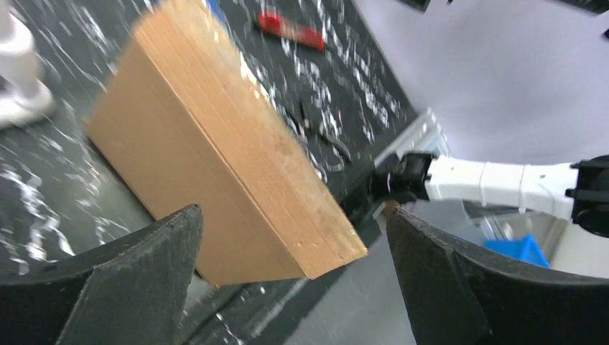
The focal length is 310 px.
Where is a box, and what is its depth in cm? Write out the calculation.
Position in the image: (191, 136)
Edge pixels: (130, 42), (284, 278)
Apparent span = sqrt((284 - 130)**2 + (278 - 42)**2) = 282 px
Actual span ~ 24.8 cm
Distance = focal length * actual span / apparent span = 310 * 24.8 / 282 = 27.3 cm
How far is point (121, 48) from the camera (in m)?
0.448
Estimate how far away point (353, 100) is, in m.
0.677
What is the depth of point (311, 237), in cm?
27.4
